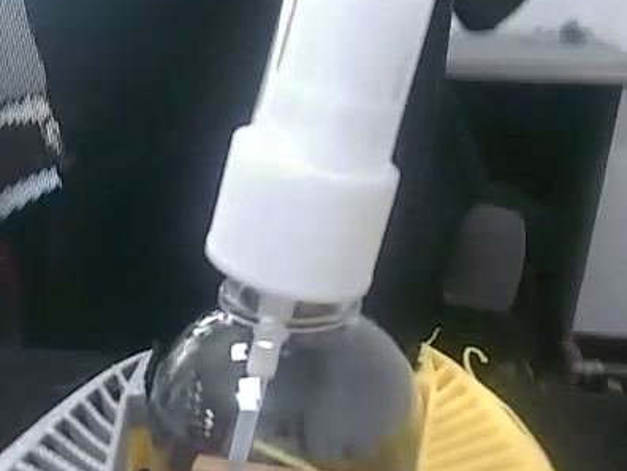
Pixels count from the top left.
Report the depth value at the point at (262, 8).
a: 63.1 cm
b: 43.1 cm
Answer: b
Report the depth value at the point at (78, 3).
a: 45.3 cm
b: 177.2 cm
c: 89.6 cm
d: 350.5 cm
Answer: a
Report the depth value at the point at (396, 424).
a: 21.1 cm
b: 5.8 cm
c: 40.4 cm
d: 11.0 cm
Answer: d
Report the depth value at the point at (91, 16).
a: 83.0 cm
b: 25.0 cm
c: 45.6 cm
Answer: c
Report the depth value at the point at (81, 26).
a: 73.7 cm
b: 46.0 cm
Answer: b
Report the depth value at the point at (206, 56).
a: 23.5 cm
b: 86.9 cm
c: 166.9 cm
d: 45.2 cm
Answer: d
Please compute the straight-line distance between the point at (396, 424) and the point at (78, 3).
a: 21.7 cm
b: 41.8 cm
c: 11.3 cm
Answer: b
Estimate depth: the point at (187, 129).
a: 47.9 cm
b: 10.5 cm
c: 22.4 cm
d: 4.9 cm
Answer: a
